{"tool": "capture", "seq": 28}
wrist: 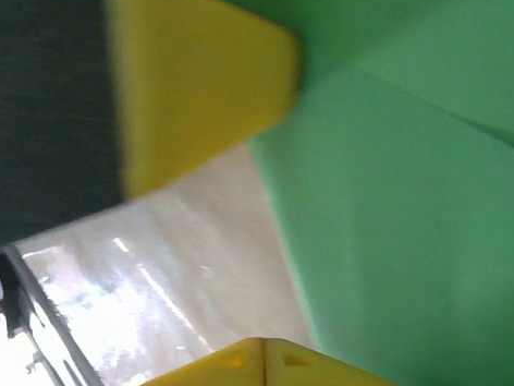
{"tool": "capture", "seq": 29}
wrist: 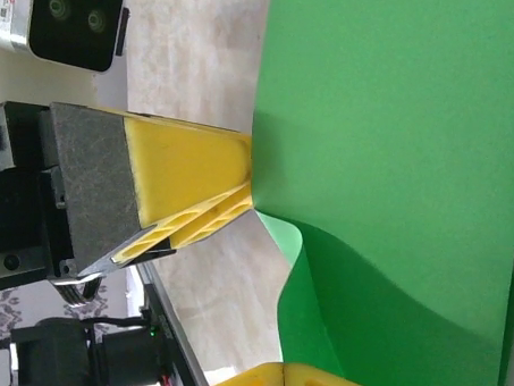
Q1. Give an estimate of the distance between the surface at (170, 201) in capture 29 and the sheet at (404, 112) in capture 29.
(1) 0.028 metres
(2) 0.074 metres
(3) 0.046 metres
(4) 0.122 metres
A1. 2

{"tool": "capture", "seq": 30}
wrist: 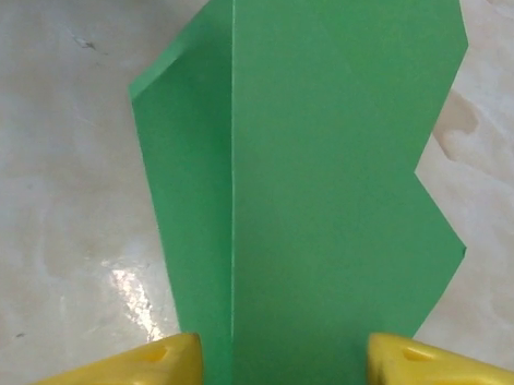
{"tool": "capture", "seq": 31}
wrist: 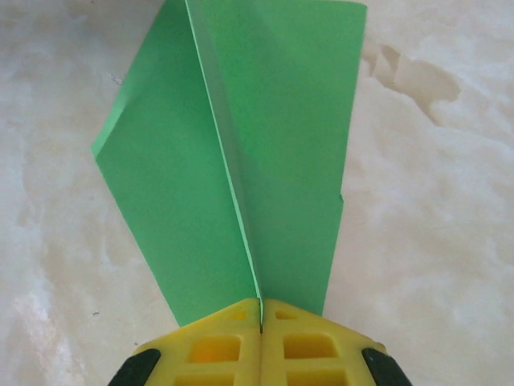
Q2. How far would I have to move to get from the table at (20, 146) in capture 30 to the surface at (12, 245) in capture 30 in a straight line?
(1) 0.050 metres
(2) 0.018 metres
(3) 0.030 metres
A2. 3

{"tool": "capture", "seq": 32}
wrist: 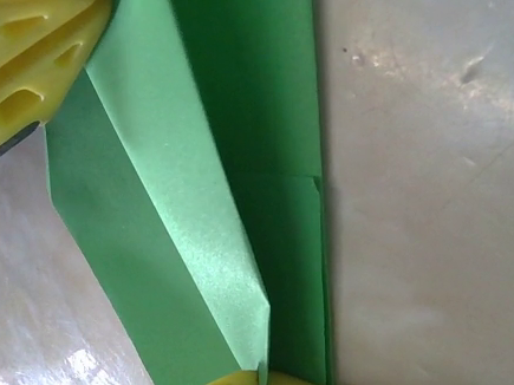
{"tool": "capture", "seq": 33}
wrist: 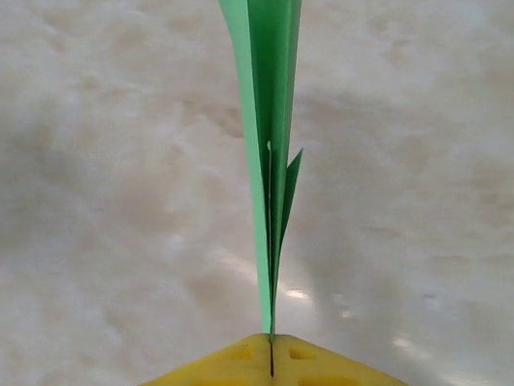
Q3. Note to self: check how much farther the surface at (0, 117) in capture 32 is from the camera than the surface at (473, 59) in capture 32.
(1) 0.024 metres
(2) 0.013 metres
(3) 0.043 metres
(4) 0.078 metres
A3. 1

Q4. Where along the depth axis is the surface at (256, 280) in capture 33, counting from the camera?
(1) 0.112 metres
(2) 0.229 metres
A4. 2

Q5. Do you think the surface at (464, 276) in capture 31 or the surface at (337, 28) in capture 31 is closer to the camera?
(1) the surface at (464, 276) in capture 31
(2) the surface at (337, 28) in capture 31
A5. 1

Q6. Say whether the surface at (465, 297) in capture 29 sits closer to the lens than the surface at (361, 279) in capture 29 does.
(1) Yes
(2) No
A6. 1

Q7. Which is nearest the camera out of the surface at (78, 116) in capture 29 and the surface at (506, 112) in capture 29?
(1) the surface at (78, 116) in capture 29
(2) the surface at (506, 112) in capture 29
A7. 2

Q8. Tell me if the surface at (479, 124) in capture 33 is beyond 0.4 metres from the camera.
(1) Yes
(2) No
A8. 2

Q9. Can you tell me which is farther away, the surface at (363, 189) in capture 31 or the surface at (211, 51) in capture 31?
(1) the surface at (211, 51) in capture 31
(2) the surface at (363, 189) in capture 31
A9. 1

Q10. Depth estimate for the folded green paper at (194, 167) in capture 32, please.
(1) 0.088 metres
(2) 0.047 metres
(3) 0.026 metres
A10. 1

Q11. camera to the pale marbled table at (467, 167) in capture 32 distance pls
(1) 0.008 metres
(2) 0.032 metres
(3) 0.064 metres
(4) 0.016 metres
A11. 3

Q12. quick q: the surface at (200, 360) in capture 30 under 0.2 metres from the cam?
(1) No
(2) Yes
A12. 2

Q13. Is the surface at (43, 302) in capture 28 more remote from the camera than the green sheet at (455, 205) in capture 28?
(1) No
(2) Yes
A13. 2

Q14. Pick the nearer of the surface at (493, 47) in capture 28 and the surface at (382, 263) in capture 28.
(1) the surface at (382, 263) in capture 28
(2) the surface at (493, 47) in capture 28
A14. 2

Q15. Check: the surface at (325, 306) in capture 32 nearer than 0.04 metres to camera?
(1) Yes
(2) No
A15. 2

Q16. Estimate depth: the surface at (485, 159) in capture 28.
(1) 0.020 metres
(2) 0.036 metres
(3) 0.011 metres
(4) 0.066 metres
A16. 4

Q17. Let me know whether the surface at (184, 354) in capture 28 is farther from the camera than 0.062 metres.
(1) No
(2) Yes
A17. 2

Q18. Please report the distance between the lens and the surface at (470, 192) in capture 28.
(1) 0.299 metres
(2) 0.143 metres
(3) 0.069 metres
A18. 3

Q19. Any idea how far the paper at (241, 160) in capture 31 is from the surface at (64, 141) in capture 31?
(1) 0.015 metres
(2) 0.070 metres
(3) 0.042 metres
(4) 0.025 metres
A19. 2

